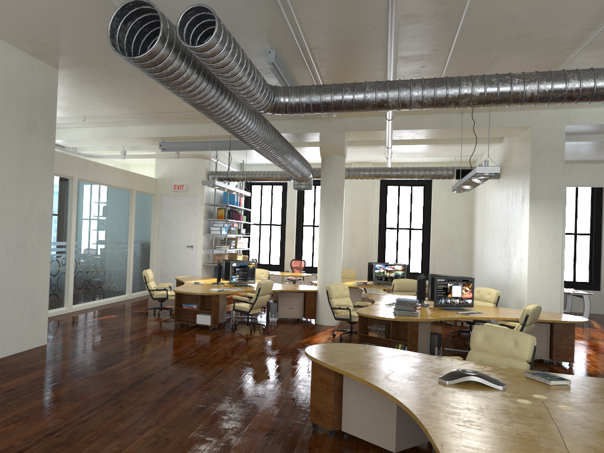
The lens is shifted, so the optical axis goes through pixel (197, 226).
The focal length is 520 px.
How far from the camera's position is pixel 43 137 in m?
8.17

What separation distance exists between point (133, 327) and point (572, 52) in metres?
8.22

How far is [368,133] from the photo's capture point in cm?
1111

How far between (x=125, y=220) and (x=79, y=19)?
8.20 meters

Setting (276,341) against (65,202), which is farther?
(65,202)

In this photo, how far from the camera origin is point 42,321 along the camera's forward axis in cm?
830

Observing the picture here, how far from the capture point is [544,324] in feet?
27.5

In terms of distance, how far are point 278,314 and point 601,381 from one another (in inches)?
291

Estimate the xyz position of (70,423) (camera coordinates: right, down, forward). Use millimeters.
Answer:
(-1217, 1890, 5011)

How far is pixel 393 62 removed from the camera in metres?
6.28

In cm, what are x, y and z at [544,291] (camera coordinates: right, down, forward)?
(645, 120, 971)

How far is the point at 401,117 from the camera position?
1063 centimetres

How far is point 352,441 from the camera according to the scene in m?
4.84

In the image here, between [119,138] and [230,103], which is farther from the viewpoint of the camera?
[119,138]

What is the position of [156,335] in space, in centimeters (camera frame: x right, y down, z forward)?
(-74, 197, 944)

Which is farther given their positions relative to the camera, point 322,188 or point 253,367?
point 322,188

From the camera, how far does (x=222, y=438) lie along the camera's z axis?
479 centimetres

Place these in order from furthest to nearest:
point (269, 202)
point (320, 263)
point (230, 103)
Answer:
point (269, 202), point (320, 263), point (230, 103)

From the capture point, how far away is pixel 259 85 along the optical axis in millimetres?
5662

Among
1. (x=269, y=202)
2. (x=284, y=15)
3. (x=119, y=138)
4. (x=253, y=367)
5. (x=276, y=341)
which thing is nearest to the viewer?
(x=284, y=15)

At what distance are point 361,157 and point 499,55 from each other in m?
9.15

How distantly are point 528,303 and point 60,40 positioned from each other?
9383mm

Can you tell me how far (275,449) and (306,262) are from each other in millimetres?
20355
